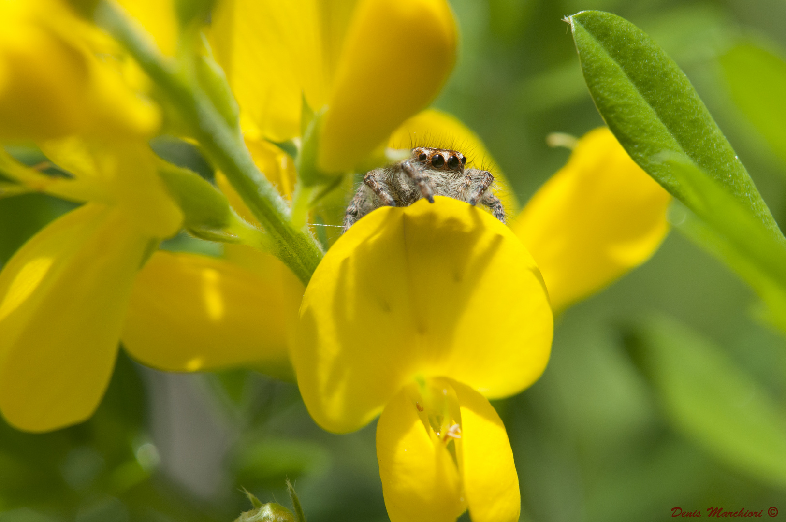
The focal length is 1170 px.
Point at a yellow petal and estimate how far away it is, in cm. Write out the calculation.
Pixel: (419, 311)
Opposite edges: (292, 355), (537, 268)
Apparent size = sqrt((537 - 292)**2 + (355 - 268)**2) = 260 px
True size ~ 1.2 cm
Depth = focal length * true size / apparent size = 1170 * 1.2 / 260 = 5.4 cm
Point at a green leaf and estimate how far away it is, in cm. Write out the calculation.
Pixel: (657, 108)
Opposite edges: (572, 16), (779, 239)
Apparent size = sqrt((779 - 572)**2 + (239 - 16)**2) = 304 px
True size ~ 1.4 cm
Depth = focal length * true size / apparent size = 1170 * 1.4 / 304 = 5.4 cm
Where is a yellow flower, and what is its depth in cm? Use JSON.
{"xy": [593, 220], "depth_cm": 6.5}
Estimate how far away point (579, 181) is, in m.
0.065
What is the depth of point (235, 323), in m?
0.061
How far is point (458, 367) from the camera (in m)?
0.055
